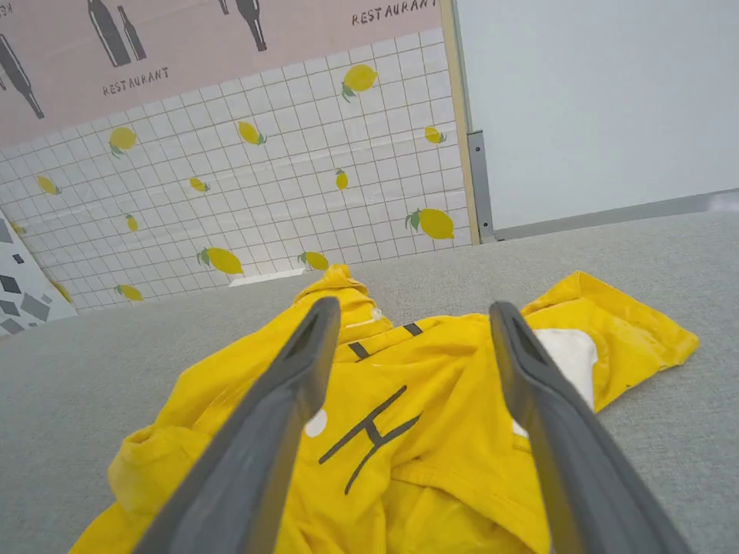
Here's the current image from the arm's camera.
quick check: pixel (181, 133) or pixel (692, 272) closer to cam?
pixel (692, 272)
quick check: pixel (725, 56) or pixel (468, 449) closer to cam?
pixel (468, 449)
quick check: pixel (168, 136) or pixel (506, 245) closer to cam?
pixel (506, 245)
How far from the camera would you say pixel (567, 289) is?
26.0 cm
